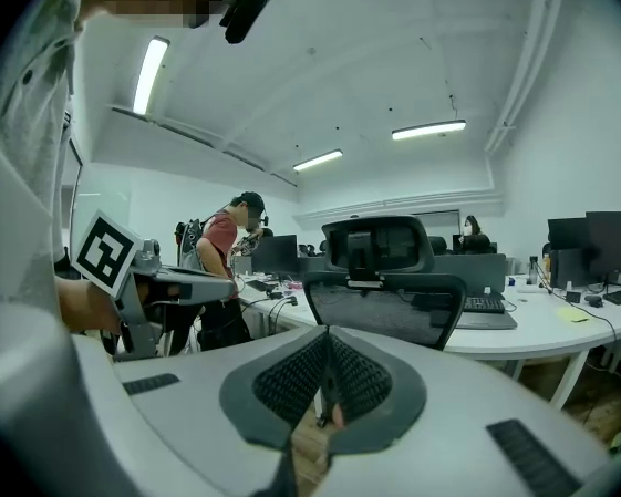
**How far apart are the spot at (327, 177) and the spot at (389, 192) in real space, point to point? A rough figure will do.**
1.8 m

**Note to self: check how much farther the spot at (389, 192) is from the camera than the spot at (403, 121). A rough figure will do.**
1.1 m

**am i right that the spot at (327, 177) is further from camera than the spot at (281, 117)**
yes

**What's the z-distance of the spot at (296, 155) from the camera? A rough figure will do.**
3.9 m

**What's the distance to the spot at (463, 347) from the camera position? A rough figure will do.**
0.4 m

**what is distance of the spot at (431, 194) to the camera
A rough figure will do.**
2.8 m

**The spot at (281, 117) and the spot at (431, 194): distance? A rough figure will do.**
3.3 m

